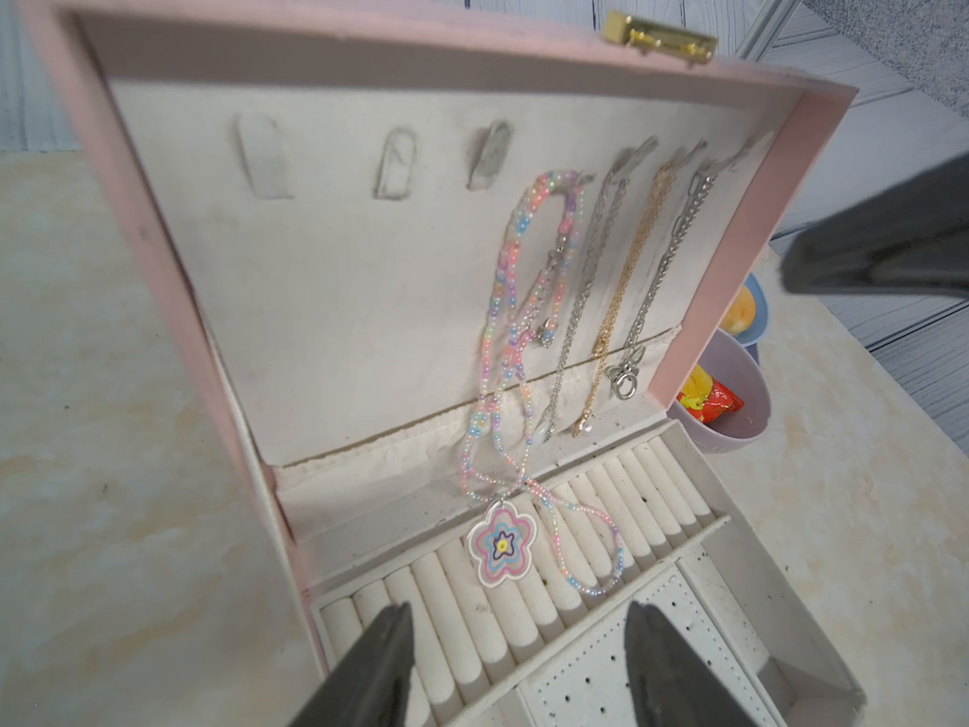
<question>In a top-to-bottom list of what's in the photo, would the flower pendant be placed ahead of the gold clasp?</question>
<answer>No.</answer>
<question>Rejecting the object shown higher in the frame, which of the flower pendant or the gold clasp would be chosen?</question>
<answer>The flower pendant.</answer>
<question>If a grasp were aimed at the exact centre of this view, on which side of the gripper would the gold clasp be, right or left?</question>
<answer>Right.</answer>
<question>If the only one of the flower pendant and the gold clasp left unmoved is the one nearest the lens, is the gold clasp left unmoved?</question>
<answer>Yes.</answer>
